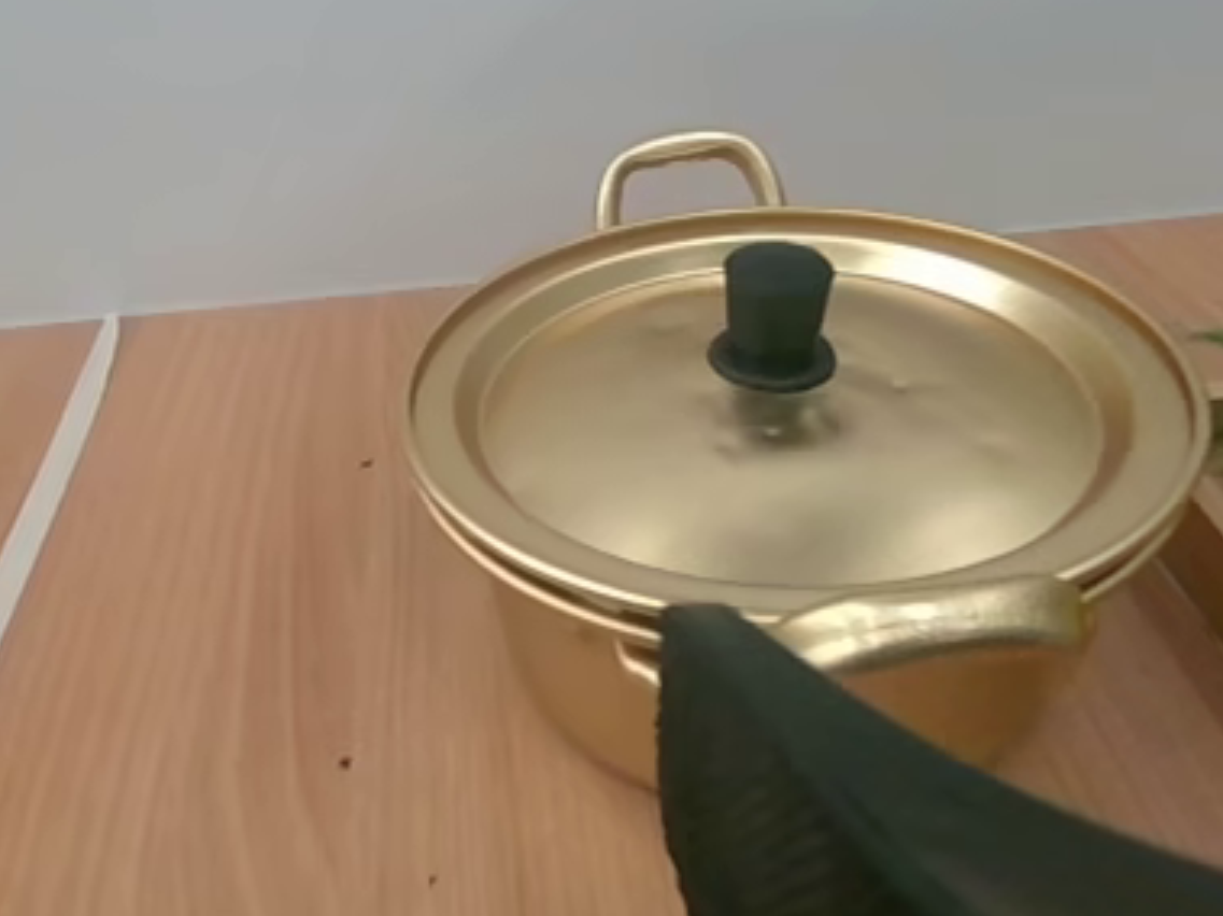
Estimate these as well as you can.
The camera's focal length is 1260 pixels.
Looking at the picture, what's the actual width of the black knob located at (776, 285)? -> 20 mm.
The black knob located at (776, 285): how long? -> 32 mm.
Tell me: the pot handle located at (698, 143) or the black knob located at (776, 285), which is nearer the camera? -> The black knob.
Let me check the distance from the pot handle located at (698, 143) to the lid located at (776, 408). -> 119 mm.
